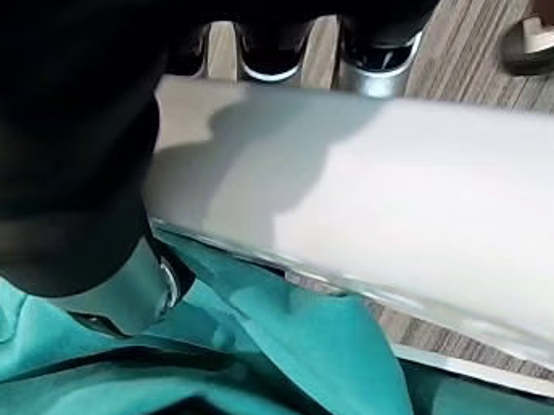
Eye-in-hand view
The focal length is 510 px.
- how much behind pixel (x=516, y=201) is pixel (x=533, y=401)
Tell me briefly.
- Looks like 2.2 centimeters.
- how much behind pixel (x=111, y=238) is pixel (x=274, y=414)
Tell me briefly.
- Looks like 3.4 centimeters.
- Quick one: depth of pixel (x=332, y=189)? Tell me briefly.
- 9.0 centimeters.
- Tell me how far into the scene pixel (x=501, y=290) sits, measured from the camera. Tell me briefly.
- 8.4 centimeters or so.
